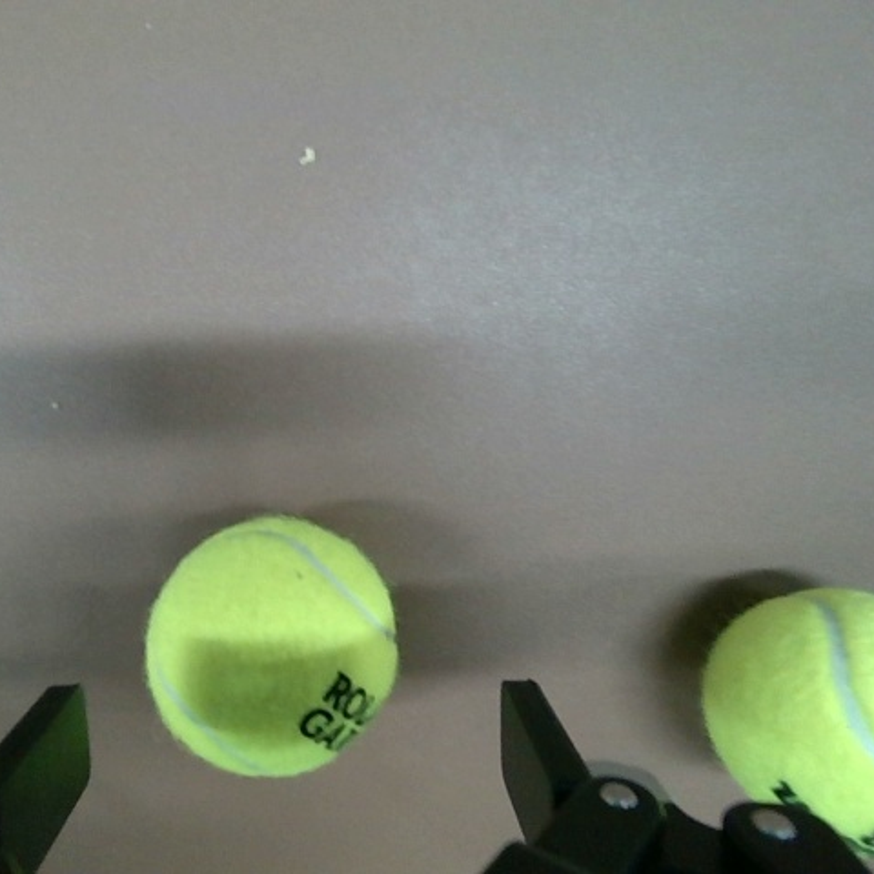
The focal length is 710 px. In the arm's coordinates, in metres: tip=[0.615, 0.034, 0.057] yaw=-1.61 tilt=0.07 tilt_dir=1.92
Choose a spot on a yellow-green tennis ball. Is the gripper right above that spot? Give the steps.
Yellow-green tennis ball: at (270, 629)
Spot straight below the gripper: (294, 696)
Gap right in the picture ≈ -0.007 m
Gap up in the picture ≈ 0.015 m
Picture right, in the arm's axes = (cos(yaw), sin(yaw)) = (cos(-1.61), sin(-1.61)) = (-0.039, -0.999)
Picture up, in the arm's axes = (-sin(yaw), cos(yaw)) = (0.999, -0.039)
Move = gap right × picture right + gap up × picture up = -0.007 × (-0.039, -0.999) + 0.015 × (0.999, -0.039) = (0.015, 0.006) m
Target = tip + move = (0.615, 0.034) + (0.015, 0.006) = (0.630, 0.040) m
Length of the move = √(0.015² + 0.006²) = 0.016 m
Lined up (within 0.02 m)? 0.016 < 0.02, so yes
